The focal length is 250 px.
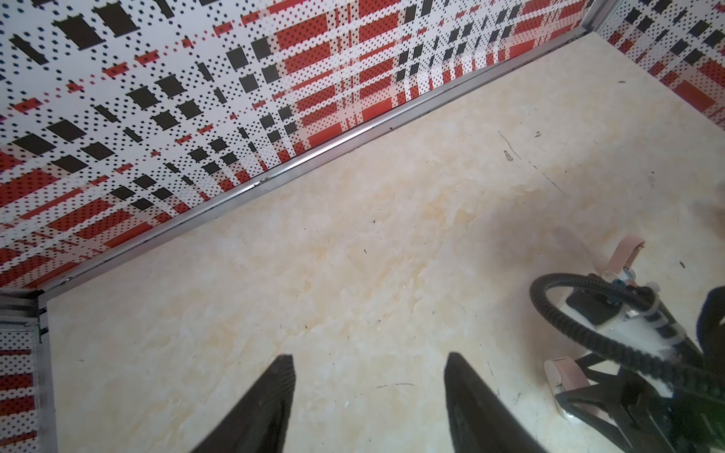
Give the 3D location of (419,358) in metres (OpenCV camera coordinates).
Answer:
(0.068, 0.167, 0.339)

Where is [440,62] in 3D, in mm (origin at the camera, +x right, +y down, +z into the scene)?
(143, -302, 511)

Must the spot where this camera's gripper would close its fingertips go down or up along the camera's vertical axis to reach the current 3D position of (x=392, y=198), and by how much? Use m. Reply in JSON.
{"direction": "up", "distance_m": 0.090}

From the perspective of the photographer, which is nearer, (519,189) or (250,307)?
(250,307)

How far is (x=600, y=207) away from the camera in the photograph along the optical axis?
1.362ft

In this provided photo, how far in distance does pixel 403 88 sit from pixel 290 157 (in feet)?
0.848

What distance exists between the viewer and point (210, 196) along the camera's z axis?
45.1 cm

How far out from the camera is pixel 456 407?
0.082 metres

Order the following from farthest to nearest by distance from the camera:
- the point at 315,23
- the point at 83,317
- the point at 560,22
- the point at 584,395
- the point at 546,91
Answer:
the point at 560,22 → the point at 546,91 → the point at 83,317 → the point at 315,23 → the point at 584,395

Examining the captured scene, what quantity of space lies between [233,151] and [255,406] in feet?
1.383

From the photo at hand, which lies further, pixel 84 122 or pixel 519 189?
pixel 519 189

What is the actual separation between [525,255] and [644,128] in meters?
0.353

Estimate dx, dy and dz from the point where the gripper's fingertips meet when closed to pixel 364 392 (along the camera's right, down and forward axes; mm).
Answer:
(-5, 150, 232)

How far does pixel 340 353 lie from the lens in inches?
13.47

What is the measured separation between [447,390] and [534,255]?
371 mm

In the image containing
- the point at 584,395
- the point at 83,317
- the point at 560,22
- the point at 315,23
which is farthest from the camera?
the point at 560,22

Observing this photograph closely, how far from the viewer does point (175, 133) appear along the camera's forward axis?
1.105 ft

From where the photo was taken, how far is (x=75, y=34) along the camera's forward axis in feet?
0.727

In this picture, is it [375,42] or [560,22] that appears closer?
[375,42]

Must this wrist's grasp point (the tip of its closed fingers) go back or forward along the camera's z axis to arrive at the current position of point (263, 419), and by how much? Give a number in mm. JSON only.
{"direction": "back", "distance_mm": 23}

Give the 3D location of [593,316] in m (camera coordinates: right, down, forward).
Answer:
(0.209, 0.081, 0.238)

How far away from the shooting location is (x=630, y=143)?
0.459m

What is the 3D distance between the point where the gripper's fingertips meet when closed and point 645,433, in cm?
27.6

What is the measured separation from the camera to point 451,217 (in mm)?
412

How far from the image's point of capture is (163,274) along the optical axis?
383 mm

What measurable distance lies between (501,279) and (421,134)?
0.876 ft

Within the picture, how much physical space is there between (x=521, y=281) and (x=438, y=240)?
12.9cm
